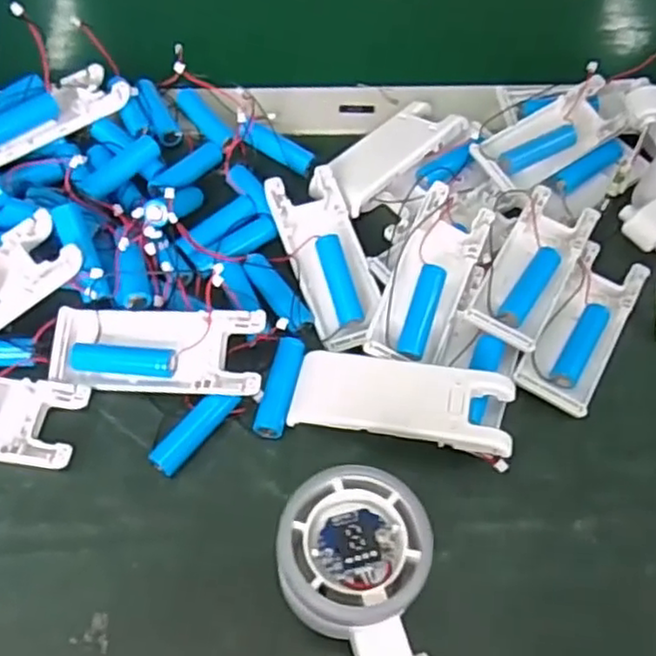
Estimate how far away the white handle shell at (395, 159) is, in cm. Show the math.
Edge pixels: (310, 196), (430, 107)
Physical size: about 8.9 cm
Apparent size = sqrt((430 - 310)^2 + (196 - 107)^2) = 149 px
Focal length: about 690 px
Distance = focal length * physical size / apparent size = 690 * 8.9 / 149 = 41.2 cm
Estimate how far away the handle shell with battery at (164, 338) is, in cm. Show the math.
Edge pixels: (48, 372), (261, 376)
Physical size: about 10.4 cm
Apparent size = sqrt((261 - 48)^2 + (376 - 372)^2) = 213 px
Distance = focal length * physical size / apparent size = 690 * 10.4 / 213 = 33.7 cm
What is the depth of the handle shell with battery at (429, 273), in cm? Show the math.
Edge pixels: (446, 184), (378, 357)
Physical size: about 9.7 cm
Apparent size = sqrt((446 - 378)^2 + (357 - 184)^2) = 186 px
Distance = focal length * physical size / apparent size = 690 * 9.7 / 186 = 36.0 cm
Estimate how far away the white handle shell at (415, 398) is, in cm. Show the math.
Edge pixels: (289, 407), (511, 439)
Physical size: about 10.8 cm
Apparent size = sqrt((511 - 289)^2 + (439 - 407)^2) = 224 px
Distance = focal length * physical size / apparent size = 690 * 10.8 / 224 = 33.3 cm
